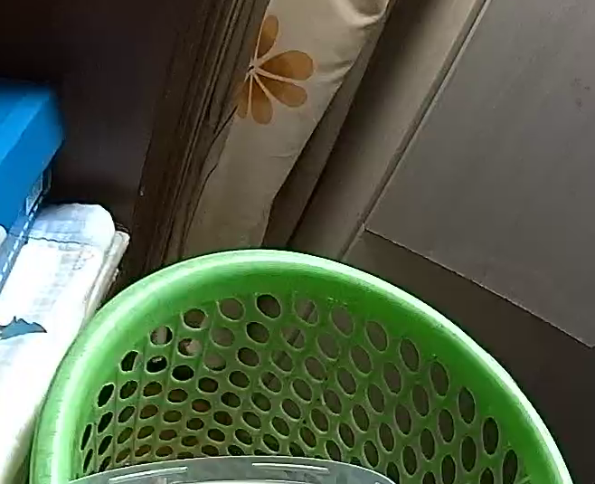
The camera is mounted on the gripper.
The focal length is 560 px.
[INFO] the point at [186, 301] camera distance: 26.3 cm
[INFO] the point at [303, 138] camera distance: 66.5 cm
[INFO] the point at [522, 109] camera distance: 51.2 cm
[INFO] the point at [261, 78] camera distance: 60.6 cm
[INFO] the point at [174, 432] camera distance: 33.1 cm
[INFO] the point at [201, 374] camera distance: 30.9 cm
